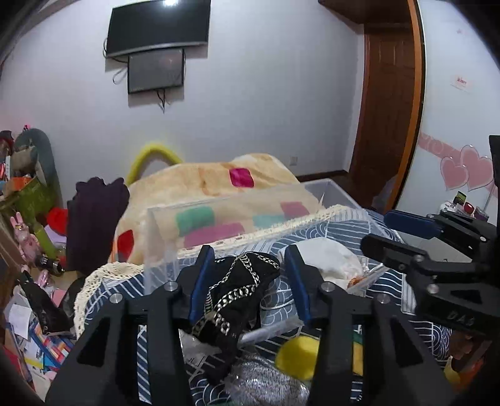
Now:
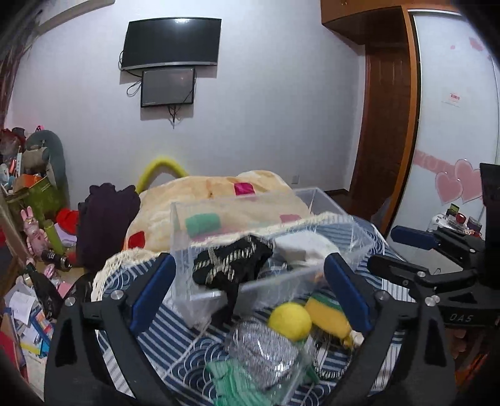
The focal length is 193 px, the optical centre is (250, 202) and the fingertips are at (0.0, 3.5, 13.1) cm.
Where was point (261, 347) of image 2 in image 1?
[269, 395]
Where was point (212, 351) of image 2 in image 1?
[211, 390]
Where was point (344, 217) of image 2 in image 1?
[358, 211]
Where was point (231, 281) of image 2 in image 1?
[226, 334]
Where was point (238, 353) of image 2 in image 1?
[241, 397]
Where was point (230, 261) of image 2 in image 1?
[224, 305]
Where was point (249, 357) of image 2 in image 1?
[255, 405]
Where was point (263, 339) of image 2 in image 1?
[271, 387]
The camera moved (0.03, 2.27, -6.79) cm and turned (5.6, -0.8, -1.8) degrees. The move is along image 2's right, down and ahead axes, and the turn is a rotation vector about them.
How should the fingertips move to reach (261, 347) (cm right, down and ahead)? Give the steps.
Match in image 1: (269, 395)
Lens distortion: too large to triangulate
Depth by eye ≈ 14.6 cm
Right of the camera ≈ 1.1 cm
Down from the camera ≈ 13.9 cm
Offset = (right, down, depth) − fingertips = (1.1, 13.9, 14.6) − (0.0, 3.5, 13.1) = (1.1, 10.4, 1.5) cm
Between the fingers? no
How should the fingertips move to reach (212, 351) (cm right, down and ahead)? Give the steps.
Match in image 1: (211, 390)
Lens distortion: too large to triangulate
Depth by eye ≈ 16.3 cm
Right of the camera ≈ -4.2 cm
Down from the camera ≈ 16.7 cm
Offset = (right, down, depth) − fingertips = (-4.2, 16.7, 16.3) − (0.0, 3.5, 13.1) = (-4.2, 13.2, 3.2) cm
Between the fingers? no
